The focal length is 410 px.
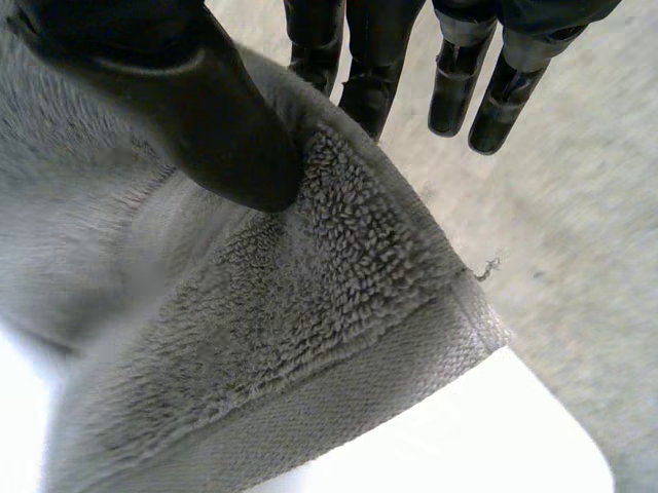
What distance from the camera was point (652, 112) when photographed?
49.0cm

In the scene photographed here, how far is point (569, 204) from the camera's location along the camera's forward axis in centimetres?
54.7

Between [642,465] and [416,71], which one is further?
[416,71]

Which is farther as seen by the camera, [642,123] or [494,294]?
[494,294]

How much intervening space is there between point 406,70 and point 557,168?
0.283m

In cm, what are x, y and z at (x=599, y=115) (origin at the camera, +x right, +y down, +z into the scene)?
(35.6, -16.6, 52.0)

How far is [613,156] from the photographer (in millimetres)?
515

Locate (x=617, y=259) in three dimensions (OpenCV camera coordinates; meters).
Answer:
(0.378, 0.021, 0.520)

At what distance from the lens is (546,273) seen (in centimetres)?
56.8

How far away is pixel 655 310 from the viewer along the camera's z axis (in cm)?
50.1

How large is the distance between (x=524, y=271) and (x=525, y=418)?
202mm

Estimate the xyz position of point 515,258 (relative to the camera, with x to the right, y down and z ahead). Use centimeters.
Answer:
(27.8, 2.2, 59.0)

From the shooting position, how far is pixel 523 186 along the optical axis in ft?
1.891

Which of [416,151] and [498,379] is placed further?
[416,151]

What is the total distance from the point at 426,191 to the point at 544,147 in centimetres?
18.0

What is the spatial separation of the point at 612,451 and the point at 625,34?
1.773ft

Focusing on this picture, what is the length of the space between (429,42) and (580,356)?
1.695 feet

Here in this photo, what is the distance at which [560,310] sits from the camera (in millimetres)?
561

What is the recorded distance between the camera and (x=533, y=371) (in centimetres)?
58.6

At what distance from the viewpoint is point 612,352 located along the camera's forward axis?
53.0cm

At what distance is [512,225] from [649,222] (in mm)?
158
